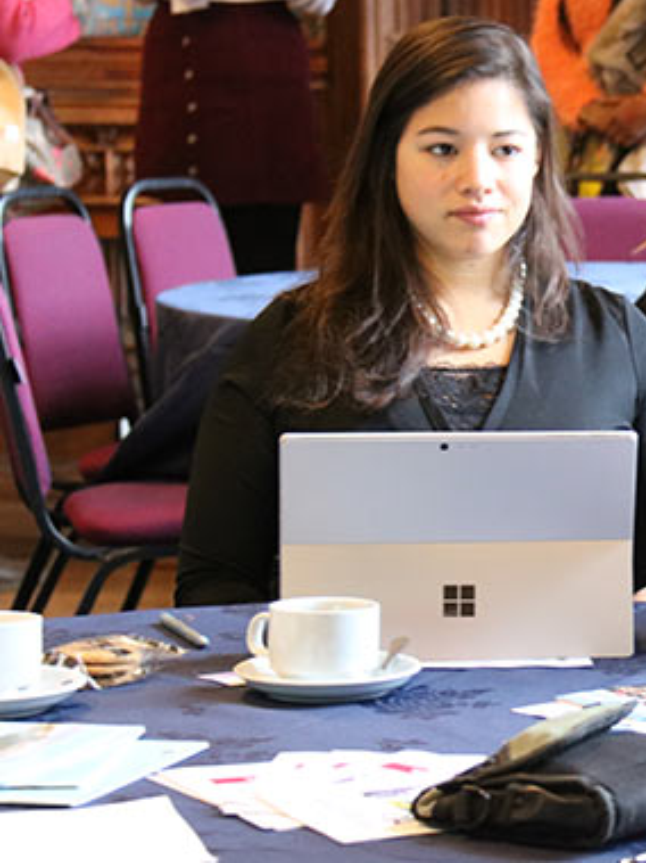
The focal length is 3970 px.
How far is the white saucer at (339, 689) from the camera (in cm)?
329.5
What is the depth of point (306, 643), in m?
3.316
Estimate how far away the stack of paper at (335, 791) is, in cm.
305.8
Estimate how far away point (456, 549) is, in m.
3.428
